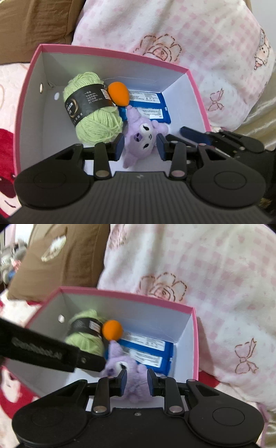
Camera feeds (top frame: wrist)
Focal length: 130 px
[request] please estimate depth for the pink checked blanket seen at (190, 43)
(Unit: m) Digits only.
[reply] 0.237
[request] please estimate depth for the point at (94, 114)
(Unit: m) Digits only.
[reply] 0.163
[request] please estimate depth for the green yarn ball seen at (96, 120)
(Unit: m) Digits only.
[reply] 0.162
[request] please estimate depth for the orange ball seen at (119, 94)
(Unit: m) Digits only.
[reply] 0.217
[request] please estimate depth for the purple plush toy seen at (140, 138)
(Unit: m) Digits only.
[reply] 0.215
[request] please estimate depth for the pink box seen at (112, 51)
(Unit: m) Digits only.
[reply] 0.177
